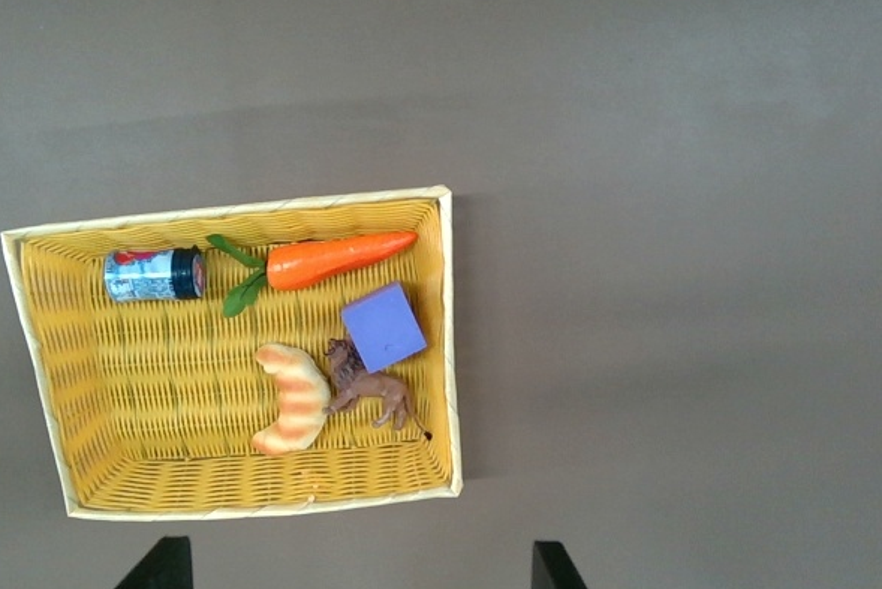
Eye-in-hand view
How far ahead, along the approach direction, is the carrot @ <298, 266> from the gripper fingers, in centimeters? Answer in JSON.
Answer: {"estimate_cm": 37.6}
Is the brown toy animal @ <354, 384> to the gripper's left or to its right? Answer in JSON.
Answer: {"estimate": "left"}
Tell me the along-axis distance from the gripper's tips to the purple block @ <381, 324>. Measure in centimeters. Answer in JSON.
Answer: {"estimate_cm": 36.7}
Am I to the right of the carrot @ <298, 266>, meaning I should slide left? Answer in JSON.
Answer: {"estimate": true}
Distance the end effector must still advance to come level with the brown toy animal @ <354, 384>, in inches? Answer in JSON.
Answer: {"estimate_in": 15.6}
